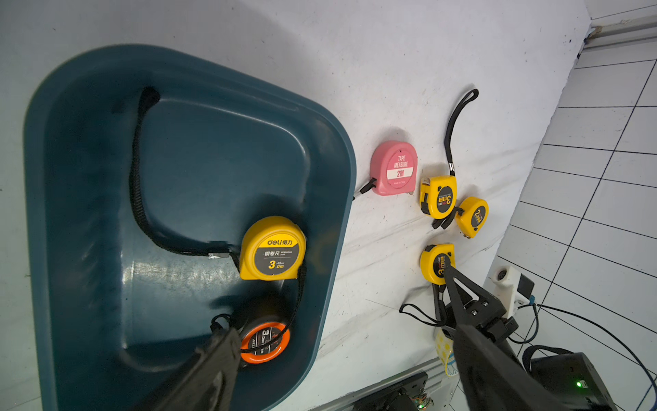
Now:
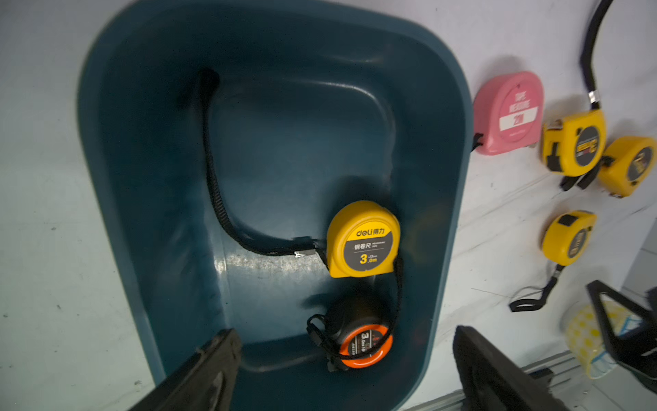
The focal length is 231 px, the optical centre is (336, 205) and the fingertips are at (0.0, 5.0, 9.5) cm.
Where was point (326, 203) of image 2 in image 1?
[245, 214]
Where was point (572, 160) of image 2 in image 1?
[435, 207]
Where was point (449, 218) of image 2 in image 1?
[339, 236]
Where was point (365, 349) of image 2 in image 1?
[264, 345]
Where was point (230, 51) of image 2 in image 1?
[174, 82]
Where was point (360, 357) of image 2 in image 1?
[259, 352]
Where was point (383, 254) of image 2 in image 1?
[289, 262]
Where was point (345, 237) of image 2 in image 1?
[257, 244]
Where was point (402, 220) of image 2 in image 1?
[308, 235]
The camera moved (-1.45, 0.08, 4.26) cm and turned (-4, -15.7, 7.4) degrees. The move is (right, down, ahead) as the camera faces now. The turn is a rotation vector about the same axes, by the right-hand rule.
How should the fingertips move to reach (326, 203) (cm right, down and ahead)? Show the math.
Same point in image 1: (245, 214)
Lens distortion: small
Corrected for the turn = (245, 214) rotated by (4, 15.7, -7.4) degrees = (313, 205)
Shift in x = 313 - 326 = -13 px
Pixels from centre = 313 - 336 = -23 px
Depth = (focal length * move right - pixels from centre * move ahead) / shift = (231 * (-1.45) - (-23) * 4.26) / (-13) = (-334.95 - (-97.98)) / (-13) = -236.97 / (-13) = 18.2 cm
Right of the camera = (x - centre x) * depth / focal length = (326 - 336) * 18.2 / 231 = -0.8 cm
Down from the camera = (y - centre y) * depth / focal length = (203 - 205) * 18.2 / 231 = -0.2 cm
From the fingertips = (right, down, depth) - fingertips = (-0.8, -0.2, 18.2) - (0.0, 5.0, 9.5) = (-0.8, -5.2, 8.7) cm
If I closed now, would that point be between the fingertips? no
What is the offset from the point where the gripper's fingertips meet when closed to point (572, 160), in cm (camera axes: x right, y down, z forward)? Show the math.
Same point in image 1: (435, 207)
Lens distortion: small
Corrected for the turn = (435, 207) rotated by (4, 15.7, -7.4) degrees = (521, 170)
Shift in x = 521 - 572 = -51 px
Pixels from centre = 521 - 336 = 185 px
Depth = (focal length * move right - pixels from centre * move ahead) / shift = (231 * (-1.45) - 185 * 4.26) / (-51) = (-334.95 - 788.1) / (-51) = -1123.05 / (-51) = 22.0 cm
Right of the camera ≈ 22.6 cm
Down from the camera ≈ -4.1 cm
From the fingertips = (right, down, depth) - fingertips = (22.6, -4.1, 22.0) - (0.0, 5.0, 9.5) = (22.6, -9.1, 12.5) cm
If I closed now, would that point be between the fingertips? no
